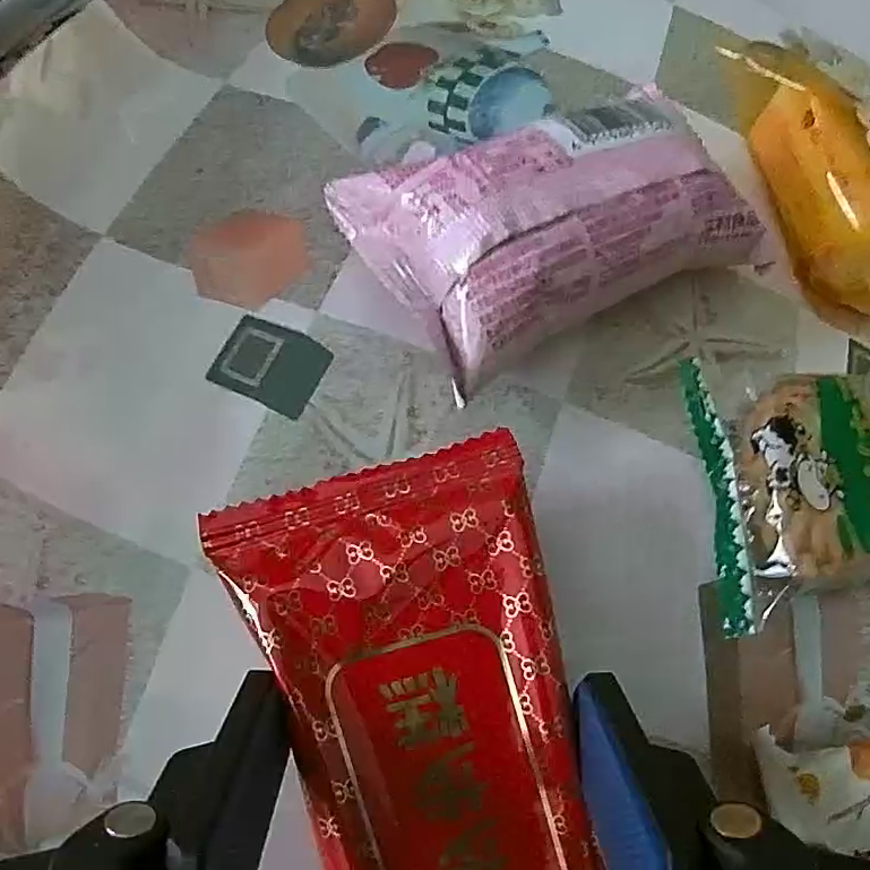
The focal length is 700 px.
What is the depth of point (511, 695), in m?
0.117
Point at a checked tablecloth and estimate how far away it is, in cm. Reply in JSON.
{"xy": [67, 369], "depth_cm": 14.3}
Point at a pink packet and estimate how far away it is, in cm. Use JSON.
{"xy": [542, 244], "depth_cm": 13.3}
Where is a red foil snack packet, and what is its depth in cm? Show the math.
Location: (384, 595)
Edge pixels: (303, 788), (569, 710)
Span in the image = √((569 - 303)² + (788 - 710)²) = 277 px
Real span ≈ 4.8 cm
Distance from the camera = focal length · real span / span in the image = 700 · 4.8 / 277 = 12.1 cm
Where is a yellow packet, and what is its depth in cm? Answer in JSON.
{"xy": [847, 210], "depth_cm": 15.1}
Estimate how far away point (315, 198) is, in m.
0.167
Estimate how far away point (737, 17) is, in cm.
21.7
